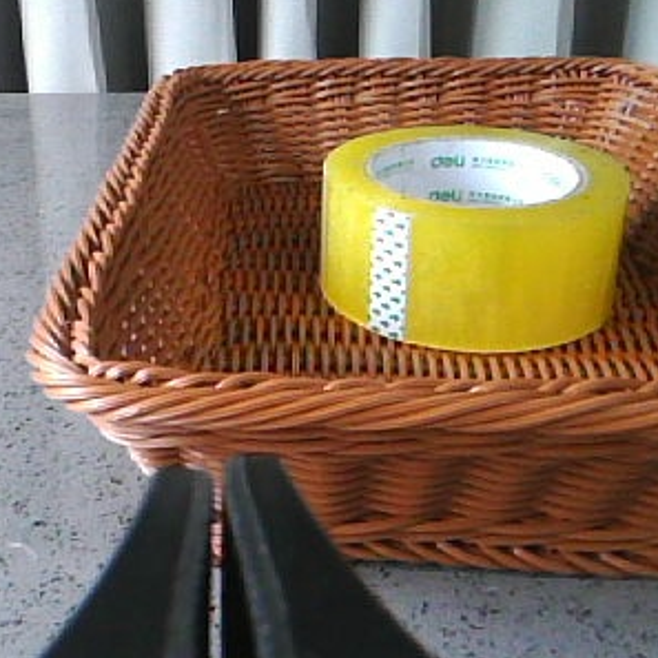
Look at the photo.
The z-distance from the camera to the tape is 0.366 metres.
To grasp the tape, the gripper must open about 0.107 metres.
